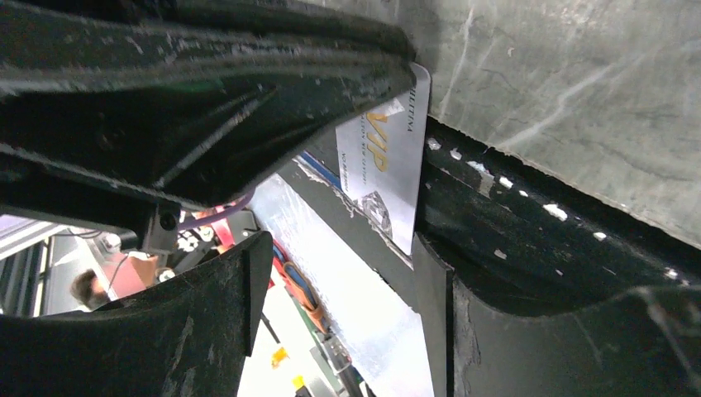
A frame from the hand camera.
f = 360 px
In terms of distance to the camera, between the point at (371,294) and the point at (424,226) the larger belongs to the point at (371,294).
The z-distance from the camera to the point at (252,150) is 116 mm.
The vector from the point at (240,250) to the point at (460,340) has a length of 73 mm.
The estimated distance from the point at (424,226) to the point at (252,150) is 71 mm.
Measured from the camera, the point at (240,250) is 118 mm away.
